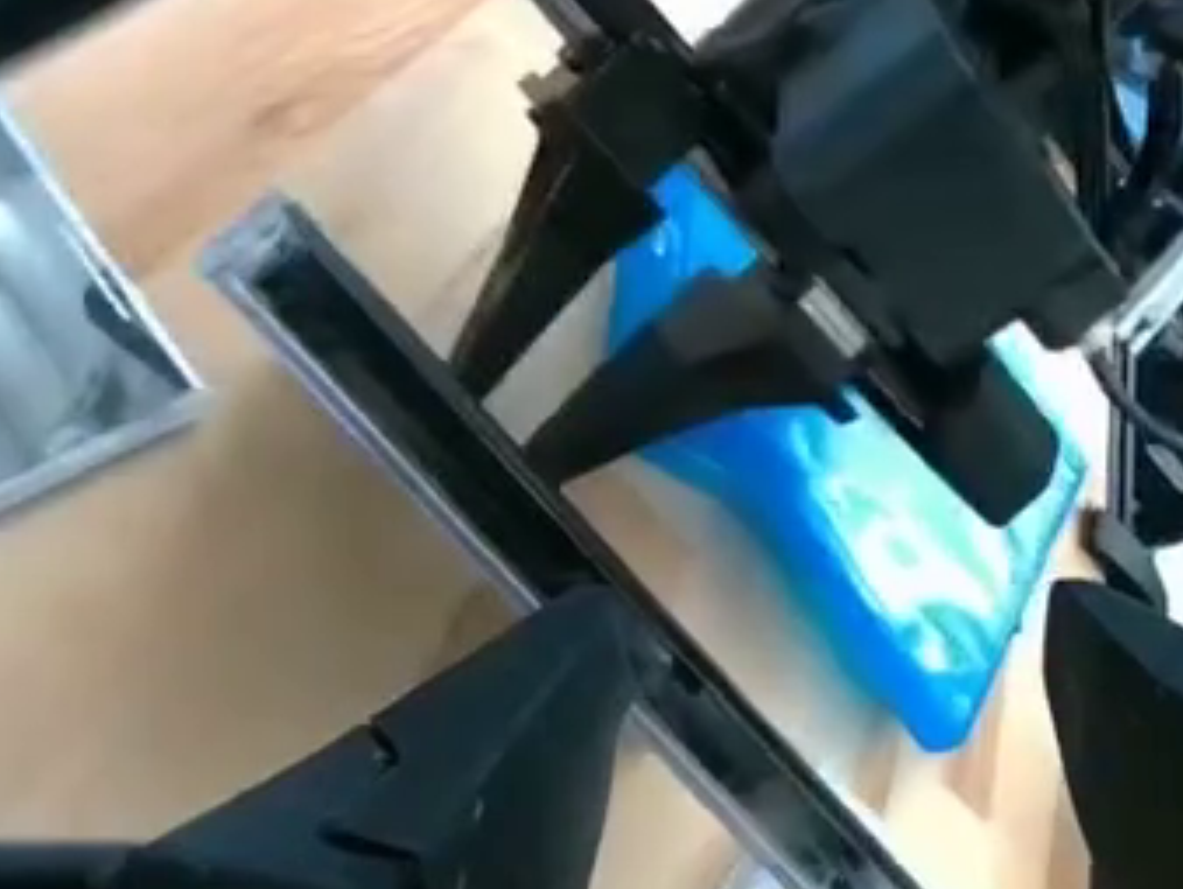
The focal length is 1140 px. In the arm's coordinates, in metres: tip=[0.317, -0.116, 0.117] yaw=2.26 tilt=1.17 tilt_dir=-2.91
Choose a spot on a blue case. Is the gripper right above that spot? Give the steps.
Blue case: at (918, 575)
Spot straight below the gripper: (215, 882)
Offset right in the picture ≈ 0.146 m
Offset up in the picture ≈ 0.099 m
Picture right, in the arm's axes = (cos(yaw), sin(yaw)) = (cos(2.26), sin(2.26)) = (-0.636, 0.772)
Picture up, in the arm's axes = (-sin(yaw), cos(yaw)) = (-0.772, -0.636)
Move = offset right × picture right + offset up × picture up = 0.146 × (-0.636, 0.772) + 0.099 × (-0.772, -0.636) = (-0.169, 0.050) m
New position = tip + move = (0.317, -0.116) + (-0.169, 0.050) = (0.148, -0.066) m
Length of the move = √((-0.169)² + 0.050²) = 0.176 m
Lined up (within 0.02 m)? 0.176 ≥ 0.02, so no
